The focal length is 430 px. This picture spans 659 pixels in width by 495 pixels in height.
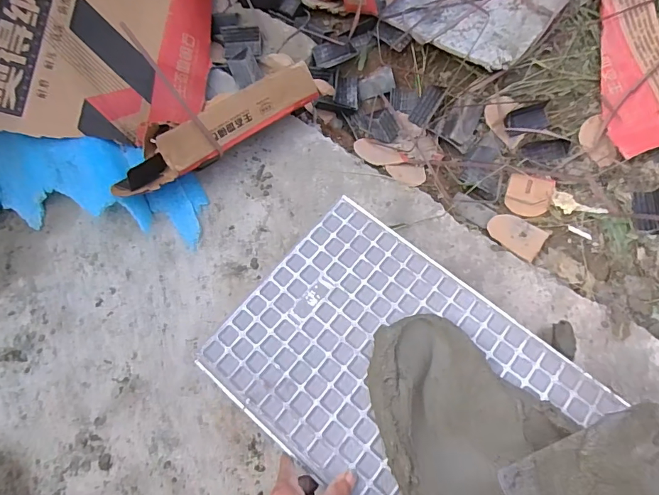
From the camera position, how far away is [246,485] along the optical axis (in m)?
0.61

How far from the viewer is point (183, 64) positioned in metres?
0.83

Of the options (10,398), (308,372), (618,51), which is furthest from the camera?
(618,51)

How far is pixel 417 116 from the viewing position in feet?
2.96

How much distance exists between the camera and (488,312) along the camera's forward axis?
0.55 m

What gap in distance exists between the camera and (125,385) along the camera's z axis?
66.5 centimetres

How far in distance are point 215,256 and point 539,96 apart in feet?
2.31

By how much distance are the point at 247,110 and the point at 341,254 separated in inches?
12.82

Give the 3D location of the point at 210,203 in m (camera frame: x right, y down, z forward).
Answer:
(-0.217, -0.080, 0.778)

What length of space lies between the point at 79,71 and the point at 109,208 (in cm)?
26.3

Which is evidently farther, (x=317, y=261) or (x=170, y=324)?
(x=170, y=324)

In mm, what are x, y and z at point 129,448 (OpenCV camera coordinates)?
(-299, 300, 638)

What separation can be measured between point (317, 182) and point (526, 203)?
1.313ft

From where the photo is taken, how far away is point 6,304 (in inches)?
28.44

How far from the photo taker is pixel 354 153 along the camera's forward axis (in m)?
0.83

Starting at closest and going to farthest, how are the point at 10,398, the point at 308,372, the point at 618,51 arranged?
the point at 308,372
the point at 10,398
the point at 618,51

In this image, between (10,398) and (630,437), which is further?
(10,398)

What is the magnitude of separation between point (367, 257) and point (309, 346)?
14.3 cm

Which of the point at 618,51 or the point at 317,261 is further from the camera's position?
the point at 618,51

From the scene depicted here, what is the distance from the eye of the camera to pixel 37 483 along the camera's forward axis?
0.63 meters

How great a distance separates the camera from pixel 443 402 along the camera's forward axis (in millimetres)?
512

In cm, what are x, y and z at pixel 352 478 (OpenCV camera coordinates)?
(2.6, 26.1, 48.1)

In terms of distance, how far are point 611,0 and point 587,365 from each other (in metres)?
0.74
